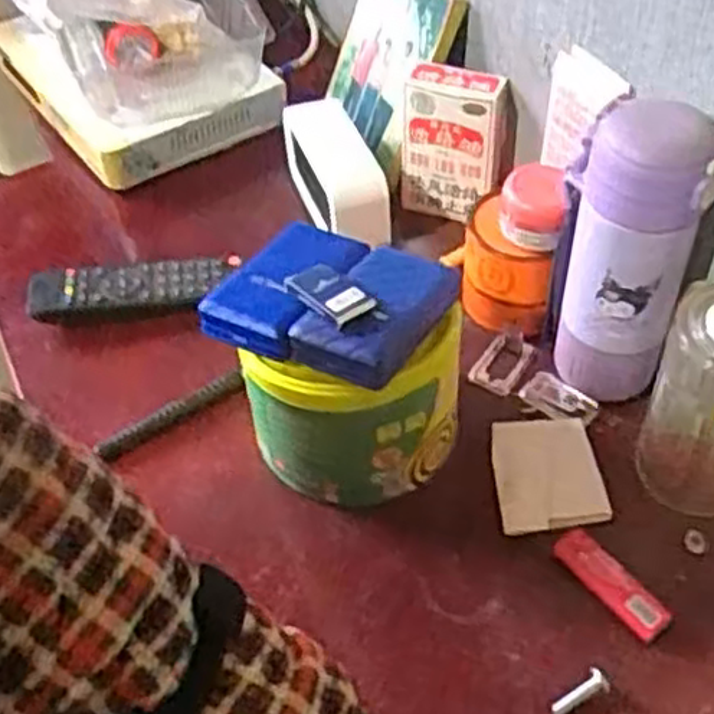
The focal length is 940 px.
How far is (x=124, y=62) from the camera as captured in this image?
86.2 centimetres

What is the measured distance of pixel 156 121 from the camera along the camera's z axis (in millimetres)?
834

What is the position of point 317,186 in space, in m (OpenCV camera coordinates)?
(-0.032, -0.138, 0.763)

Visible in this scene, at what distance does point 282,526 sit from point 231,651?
0.232 meters

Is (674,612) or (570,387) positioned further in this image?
(570,387)

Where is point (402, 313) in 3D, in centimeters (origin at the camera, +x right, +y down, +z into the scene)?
(2.6, -2.5, 53.4)

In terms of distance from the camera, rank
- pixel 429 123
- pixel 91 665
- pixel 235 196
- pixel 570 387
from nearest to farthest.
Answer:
pixel 91 665 < pixel 570 387 < pixel 429 123 < pixel 235 196

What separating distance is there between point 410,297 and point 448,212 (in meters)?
0.263

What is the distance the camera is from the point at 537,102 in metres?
0.682

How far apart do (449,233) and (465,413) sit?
0.666 feet

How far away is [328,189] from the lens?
2.431 feet

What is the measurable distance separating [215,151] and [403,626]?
0.489m

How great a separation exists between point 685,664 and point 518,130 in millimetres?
402

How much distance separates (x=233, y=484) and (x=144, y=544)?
0.857 ft

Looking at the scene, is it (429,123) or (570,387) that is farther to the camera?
(429,123)

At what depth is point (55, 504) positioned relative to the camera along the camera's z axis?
33.3cm

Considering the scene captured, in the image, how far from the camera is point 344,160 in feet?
2.427

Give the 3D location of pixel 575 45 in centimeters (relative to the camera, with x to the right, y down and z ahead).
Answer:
(14.5, -20.7, 61.7)

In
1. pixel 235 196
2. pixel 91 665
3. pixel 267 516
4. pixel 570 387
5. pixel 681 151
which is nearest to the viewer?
pixel 91 665

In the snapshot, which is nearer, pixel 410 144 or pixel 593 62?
pixel 593 62

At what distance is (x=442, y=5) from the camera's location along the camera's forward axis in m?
0.735

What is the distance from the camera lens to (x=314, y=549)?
0.583 meters

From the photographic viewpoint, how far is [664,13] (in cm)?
54.1
